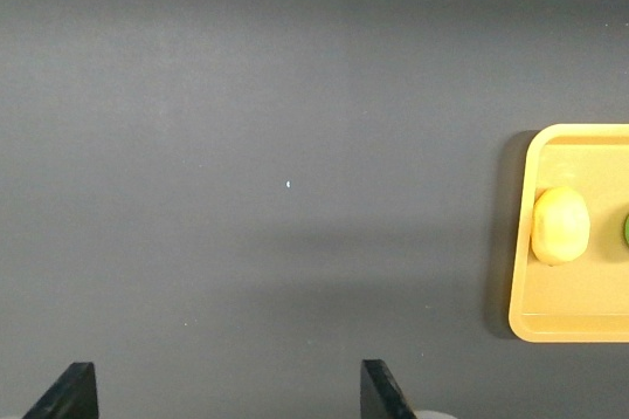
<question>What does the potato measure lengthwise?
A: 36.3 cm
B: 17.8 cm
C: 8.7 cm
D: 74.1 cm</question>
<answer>C</answer>
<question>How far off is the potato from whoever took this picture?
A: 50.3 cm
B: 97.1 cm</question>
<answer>A</answer>
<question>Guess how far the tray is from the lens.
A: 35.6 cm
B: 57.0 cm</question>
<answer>B</answer>
